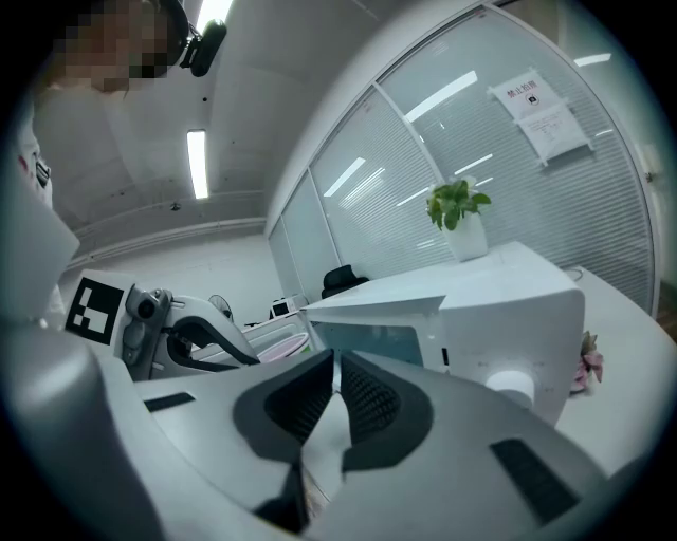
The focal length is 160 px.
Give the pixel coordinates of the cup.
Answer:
[278, 346]

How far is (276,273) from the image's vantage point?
10.621 ft

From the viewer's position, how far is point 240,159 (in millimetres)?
2151

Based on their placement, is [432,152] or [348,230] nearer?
[432,152]

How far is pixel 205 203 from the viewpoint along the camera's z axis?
2541mm

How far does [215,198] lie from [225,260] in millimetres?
1252

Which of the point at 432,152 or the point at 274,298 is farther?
the point at 274,298

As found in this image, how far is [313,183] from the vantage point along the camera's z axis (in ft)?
5.186

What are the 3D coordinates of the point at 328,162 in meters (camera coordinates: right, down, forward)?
(-0.113, -1.043, 1.350)

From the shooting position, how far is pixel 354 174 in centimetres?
116.6

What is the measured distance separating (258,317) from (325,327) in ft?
10.060

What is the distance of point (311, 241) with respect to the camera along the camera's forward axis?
73.92 inches

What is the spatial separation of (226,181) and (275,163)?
1.169 m

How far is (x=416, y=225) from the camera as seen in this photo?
0.914 m

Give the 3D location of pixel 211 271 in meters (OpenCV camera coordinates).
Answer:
(-2.586, 0.001, 2.684)

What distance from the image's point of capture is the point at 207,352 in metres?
0.260

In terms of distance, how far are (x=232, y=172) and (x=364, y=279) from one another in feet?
10.073

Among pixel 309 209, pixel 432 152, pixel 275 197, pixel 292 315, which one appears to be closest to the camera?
pixel 292 315
